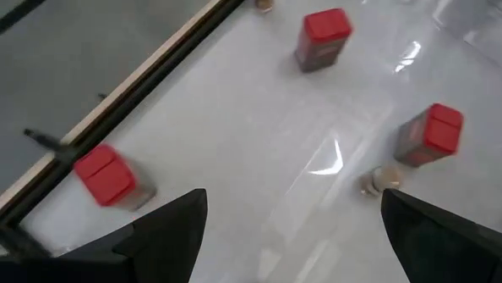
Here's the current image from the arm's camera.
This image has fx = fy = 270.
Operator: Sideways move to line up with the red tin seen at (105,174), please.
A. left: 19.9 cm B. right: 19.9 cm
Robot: A. left: 19.9 cm
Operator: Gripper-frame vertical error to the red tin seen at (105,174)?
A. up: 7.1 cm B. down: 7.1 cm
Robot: B. down: 7.1 cm
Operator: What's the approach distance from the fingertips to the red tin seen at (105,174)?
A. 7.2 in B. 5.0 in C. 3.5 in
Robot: A. 7.2 in
